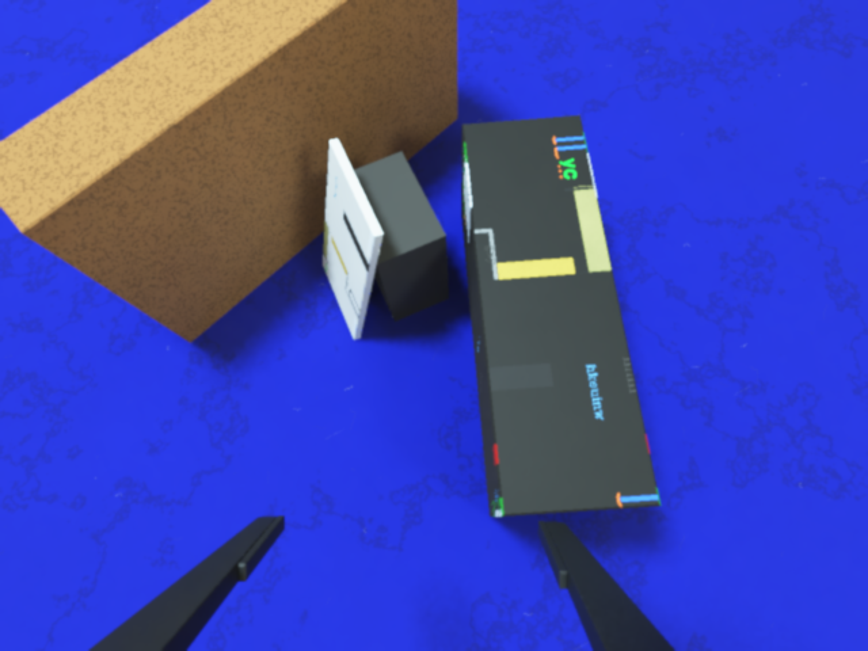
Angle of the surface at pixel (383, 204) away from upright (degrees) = 90
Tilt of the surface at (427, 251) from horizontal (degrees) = 89
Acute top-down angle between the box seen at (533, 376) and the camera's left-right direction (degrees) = 86
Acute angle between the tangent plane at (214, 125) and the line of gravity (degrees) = 0
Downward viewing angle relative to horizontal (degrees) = 69
